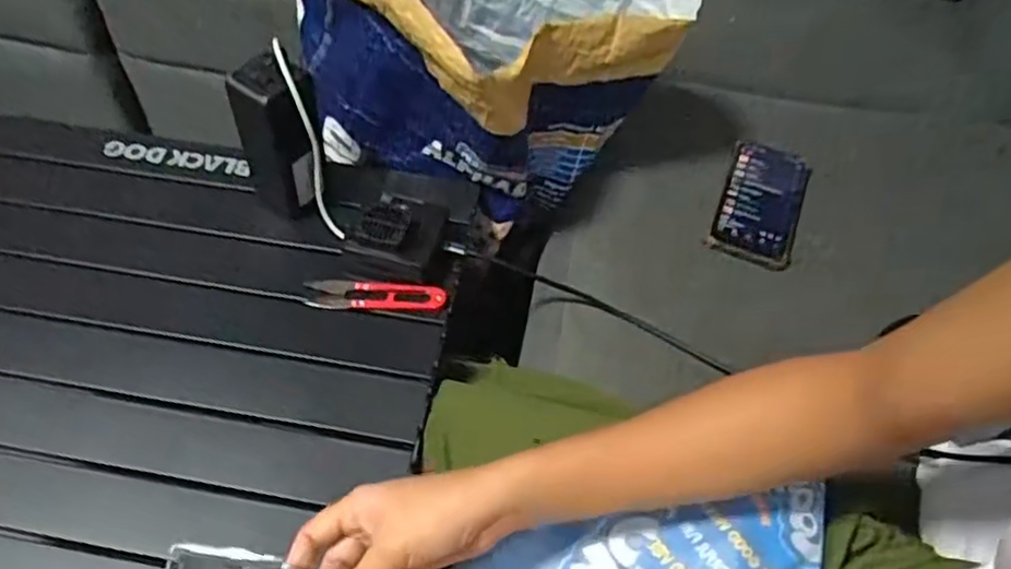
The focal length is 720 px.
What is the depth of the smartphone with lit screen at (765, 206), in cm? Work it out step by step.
Opposite edges: (781, 149), (746, 260)
True span ≈ 11.8 cm
Span in pixels = sqrt((781 - 746)^2 + (260 - 149)^2) = 116 px
Distance from the camera = focal length * true span / span in pixels = 720 * 11.8 / 116 = 73.2 cm
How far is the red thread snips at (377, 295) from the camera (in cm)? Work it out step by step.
Opposite edges: (305, 293), (448, 300)
True span ≈ 12.3 cm
Span in pixels = sqrt((448 - 305)^2 + (300 - 293)^2) = 143 px
Distance from the camera = focal length * true span / span in pixels = 720 * 12.3 / 143 = 61.9 cm
